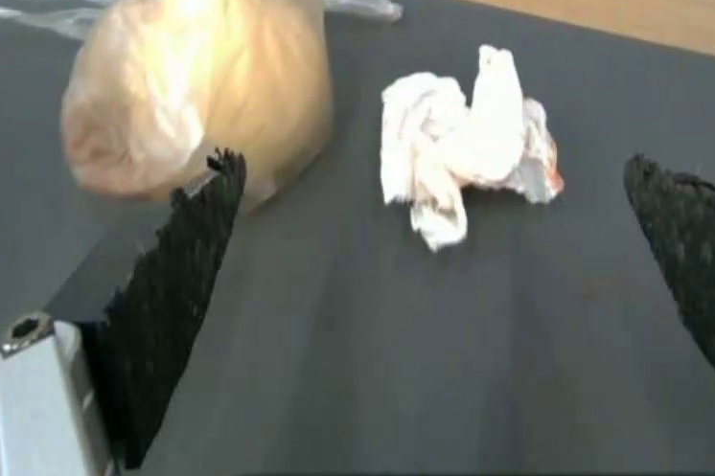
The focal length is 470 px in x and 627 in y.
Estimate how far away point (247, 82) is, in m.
0.14
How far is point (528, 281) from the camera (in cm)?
16.8
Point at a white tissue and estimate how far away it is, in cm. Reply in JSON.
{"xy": [445, 145], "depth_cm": 16.5}
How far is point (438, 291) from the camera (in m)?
0.16
